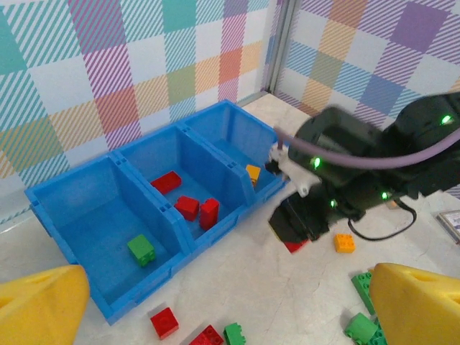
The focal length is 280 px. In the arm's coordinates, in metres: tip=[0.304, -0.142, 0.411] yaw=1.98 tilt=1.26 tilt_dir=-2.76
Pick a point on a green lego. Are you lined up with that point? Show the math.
Green lego: at (142, 249)
Going straight down, the gripper lands: below the image
Offset right in the image ≈ -0.115 m
Offset up in the image ≈ 0.215 m
Image right, in the arm's axes = (cos(yaw), sin(yaw)) = (cos(1.98), sin(1.98)) = (-0.398, 0.917)
Image up, in the arm's axes = (-sin(yaw), cos(yaw)) = (-0.917, -0.398)
Move = offset right × image right + offset up × image up = -0.115 × (-0.398, 0.917) + 0.215 × (-0.917, -0.398) = (-0.151, -0.191) m
Target = tip + move = (0.304, -0.142) + (-0.151, -0.191) = (0.153, -0.333) m
Length of the move = √((-0.151)² + (-0.191)²) = 0.243 m
Lined up (within 0.02 m)? 0.243 ≥ 0.02, so no
